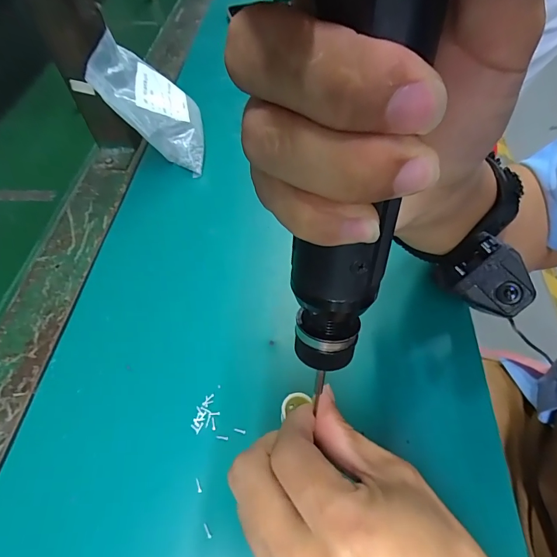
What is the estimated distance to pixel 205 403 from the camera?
0.852 feet

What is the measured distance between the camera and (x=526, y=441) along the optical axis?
1.318 feet

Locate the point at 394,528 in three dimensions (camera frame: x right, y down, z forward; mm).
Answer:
(39, 84, 131)

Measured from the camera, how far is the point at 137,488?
0.764 ft

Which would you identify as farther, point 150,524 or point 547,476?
point 547,476

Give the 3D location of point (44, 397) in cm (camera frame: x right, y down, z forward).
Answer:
(-15.9, 8.1, 26.5)

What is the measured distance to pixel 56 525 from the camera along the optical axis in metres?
0.22

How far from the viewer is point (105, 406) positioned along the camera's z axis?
263 mm

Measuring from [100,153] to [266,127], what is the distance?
376mm

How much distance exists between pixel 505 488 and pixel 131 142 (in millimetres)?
428

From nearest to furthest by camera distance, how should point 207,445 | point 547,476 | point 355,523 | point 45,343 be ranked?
point 355,523 → point 207,445 → point 45,343 → point 547,476

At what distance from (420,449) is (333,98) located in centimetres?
22.5

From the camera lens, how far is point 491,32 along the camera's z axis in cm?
9.4

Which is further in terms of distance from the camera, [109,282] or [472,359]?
[109,282]

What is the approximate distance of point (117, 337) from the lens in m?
0.29

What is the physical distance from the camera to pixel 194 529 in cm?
22.0

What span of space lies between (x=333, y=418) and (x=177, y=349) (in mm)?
146

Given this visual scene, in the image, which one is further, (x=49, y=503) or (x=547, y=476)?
(x=547, y=476)

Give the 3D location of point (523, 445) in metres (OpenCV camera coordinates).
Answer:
(0.252, 0.172, 0.402)

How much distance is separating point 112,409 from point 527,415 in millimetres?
409

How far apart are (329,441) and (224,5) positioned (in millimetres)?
681

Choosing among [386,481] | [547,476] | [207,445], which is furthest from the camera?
[547,476]

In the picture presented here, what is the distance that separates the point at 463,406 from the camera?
255mm
